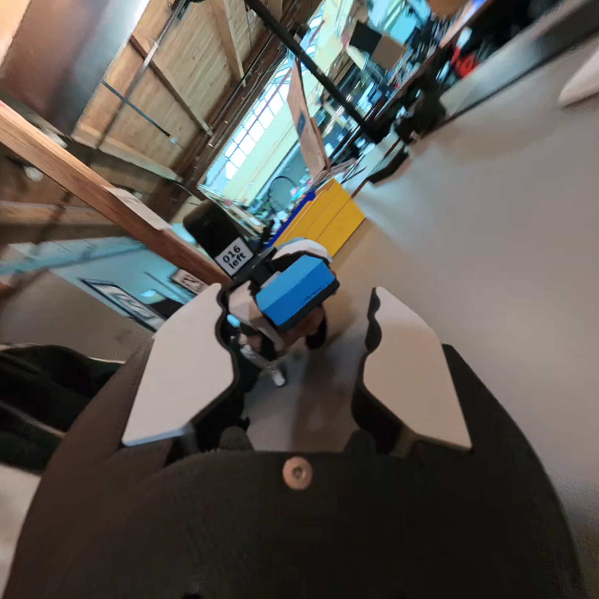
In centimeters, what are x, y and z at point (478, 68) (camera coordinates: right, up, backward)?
(37.8, 48.6, -53.0)

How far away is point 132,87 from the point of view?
283.6 centimetres

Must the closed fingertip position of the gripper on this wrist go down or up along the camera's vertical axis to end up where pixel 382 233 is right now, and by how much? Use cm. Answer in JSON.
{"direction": "up", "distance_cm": 9.4}

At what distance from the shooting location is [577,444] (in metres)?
0.093

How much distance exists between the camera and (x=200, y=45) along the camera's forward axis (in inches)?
153.10

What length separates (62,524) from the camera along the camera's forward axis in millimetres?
46

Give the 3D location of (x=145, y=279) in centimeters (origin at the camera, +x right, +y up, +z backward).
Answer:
(-301.2, 39.3, -490.7)

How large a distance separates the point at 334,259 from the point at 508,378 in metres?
0.404

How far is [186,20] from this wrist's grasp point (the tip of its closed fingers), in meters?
5.159

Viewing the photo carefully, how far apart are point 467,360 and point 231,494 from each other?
0.149 m

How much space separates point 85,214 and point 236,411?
17.531ft

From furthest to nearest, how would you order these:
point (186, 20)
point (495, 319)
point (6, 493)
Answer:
point (186, 20)
point (6, 493)
point (495, 319)

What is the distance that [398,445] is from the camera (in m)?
0.066

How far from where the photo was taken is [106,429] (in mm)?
61

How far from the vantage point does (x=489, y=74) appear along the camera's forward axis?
1.472ft

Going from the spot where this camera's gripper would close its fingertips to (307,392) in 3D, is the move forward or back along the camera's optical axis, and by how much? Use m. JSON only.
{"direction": "forward", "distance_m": 0.121}

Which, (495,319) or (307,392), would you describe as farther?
(307,392)

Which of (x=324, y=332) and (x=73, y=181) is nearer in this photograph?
(x=324, y=332)

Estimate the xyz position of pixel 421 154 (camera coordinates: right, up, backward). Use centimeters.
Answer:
(23.2, 27.5, -47.7)

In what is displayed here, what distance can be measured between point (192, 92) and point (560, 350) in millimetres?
6063

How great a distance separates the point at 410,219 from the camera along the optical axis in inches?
13.20

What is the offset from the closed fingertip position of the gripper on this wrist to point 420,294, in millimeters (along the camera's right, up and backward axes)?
(107, -2, -76)

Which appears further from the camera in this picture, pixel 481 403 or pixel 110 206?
pixel 110 206

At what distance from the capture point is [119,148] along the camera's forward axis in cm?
345.0

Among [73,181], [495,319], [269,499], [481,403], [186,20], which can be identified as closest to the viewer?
[269,499]

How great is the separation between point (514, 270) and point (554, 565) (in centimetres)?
16.2

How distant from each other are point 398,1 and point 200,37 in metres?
3.903
